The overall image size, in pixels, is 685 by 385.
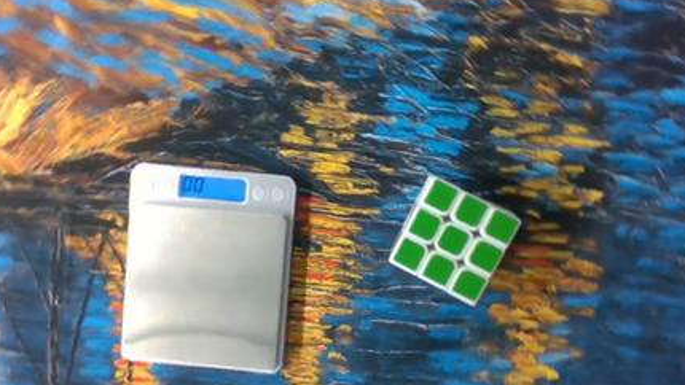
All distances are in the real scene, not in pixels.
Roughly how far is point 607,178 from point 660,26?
95mm

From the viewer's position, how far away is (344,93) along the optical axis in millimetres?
453

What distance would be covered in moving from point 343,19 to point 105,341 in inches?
10.25

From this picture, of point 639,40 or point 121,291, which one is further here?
point 121,291

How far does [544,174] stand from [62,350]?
0.333 metres

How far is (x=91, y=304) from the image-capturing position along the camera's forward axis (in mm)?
475

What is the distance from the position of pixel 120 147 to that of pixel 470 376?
10.58 inches

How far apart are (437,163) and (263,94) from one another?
0.387 ft

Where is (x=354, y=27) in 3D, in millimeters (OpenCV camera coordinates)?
(7, -103, 450)

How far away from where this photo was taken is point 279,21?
0.454m

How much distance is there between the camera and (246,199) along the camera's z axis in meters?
0.452

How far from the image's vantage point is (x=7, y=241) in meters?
0.478

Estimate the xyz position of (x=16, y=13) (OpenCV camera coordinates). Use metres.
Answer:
(-0.209, -0.115, 0.468)

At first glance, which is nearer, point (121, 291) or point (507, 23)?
point (507, 23)

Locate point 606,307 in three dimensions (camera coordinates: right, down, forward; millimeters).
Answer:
(163, 71, 445)

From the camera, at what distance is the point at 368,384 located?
1.507 ft

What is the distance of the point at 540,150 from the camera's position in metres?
0.441

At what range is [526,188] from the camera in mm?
443

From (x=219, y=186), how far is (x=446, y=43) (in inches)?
6.59

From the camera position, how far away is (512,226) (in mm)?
394
